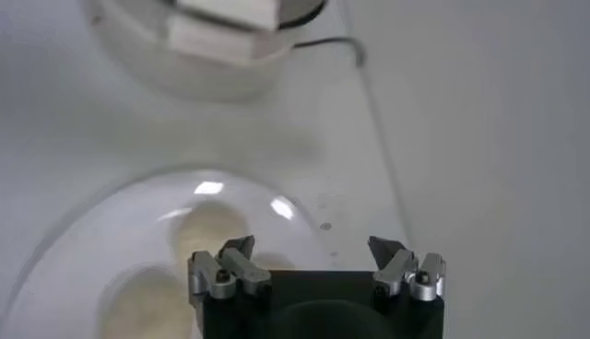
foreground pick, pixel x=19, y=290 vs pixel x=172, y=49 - Pixel x=19, y=290.
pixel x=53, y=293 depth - 28.0 cm.
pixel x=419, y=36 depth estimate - 52.3 cm.
